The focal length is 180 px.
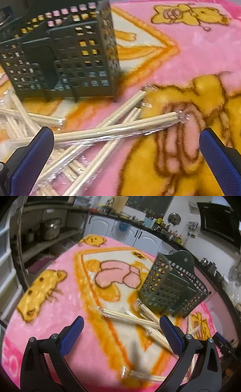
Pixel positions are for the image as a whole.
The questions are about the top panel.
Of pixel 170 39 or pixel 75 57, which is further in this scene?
pixel 170 39

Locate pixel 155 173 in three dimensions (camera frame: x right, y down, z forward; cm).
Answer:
(3.3, 7.4, 16.1)

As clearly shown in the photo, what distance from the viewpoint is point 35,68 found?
227 millimetres

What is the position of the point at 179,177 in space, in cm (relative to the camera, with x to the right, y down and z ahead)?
(5.5, 7.7, 15.3)

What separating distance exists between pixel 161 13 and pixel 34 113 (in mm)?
399

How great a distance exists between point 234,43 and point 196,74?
14.0cm

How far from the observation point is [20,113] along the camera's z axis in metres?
0.232

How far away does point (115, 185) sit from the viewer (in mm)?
160

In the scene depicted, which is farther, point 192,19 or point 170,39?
point 192,19

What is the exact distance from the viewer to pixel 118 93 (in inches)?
9.83

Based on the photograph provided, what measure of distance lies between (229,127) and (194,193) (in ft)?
0.289

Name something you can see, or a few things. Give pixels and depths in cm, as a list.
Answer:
- dark green perforated utensil holder (58, 51): 20.2 cm

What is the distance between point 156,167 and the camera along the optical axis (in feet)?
0.543

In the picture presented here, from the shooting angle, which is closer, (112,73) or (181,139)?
(181,139)

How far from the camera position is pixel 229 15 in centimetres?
38.8

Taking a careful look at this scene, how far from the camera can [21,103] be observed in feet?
0.815

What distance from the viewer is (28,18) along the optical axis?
247 millimetres

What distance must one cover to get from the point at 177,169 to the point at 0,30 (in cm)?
30.5
